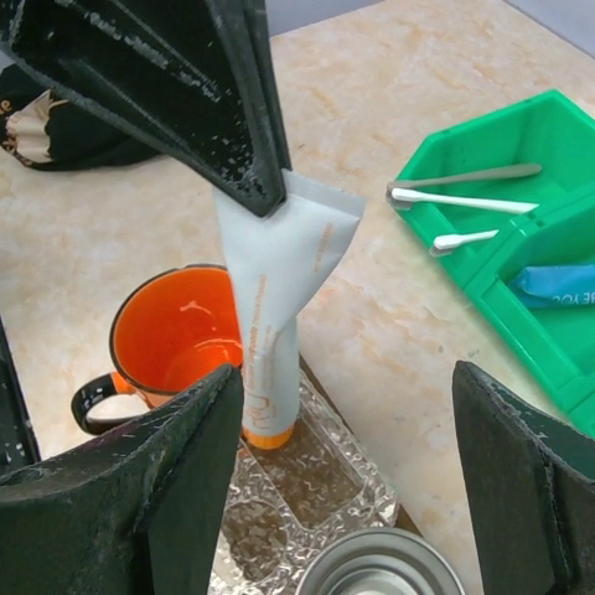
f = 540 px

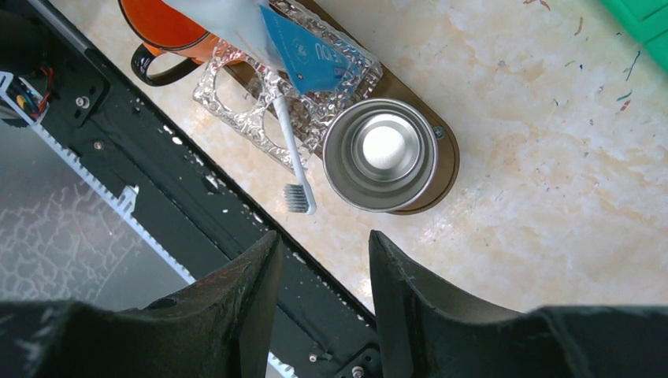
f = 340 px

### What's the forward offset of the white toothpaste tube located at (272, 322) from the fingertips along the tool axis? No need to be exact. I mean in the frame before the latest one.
Approx. 36 mm.

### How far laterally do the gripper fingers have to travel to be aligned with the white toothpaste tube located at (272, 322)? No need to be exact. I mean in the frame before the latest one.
Just about 28 mm left.

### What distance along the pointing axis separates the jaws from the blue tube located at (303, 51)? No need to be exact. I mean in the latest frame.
Looks like 94 mm.

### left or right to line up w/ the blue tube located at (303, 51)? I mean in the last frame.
left

